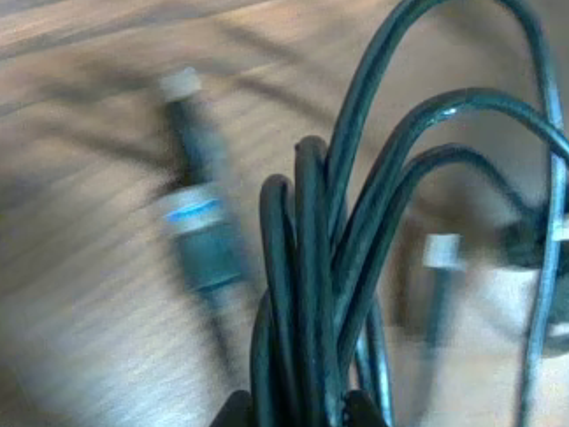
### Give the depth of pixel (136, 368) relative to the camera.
It's roughly 15 centimetres from the lens.

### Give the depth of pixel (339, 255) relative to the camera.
It's roughly 9 centimetres from the lens.

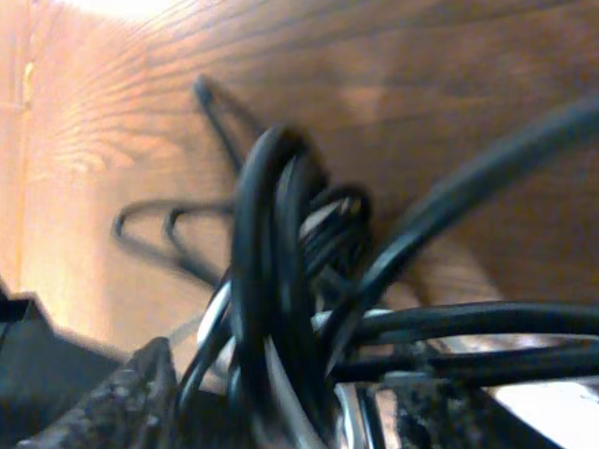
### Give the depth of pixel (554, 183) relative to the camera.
It's roughly 11 centimetres from the lens.

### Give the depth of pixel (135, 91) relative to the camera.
It's roughly 33 centimetres from the lens.

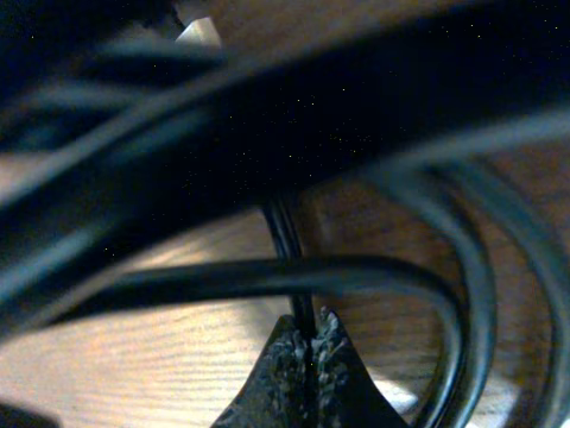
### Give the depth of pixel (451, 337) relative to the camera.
It's roughly 8 centimetres from the lens.

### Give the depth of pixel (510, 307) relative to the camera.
It's roughly 7 centimetres from the lens.

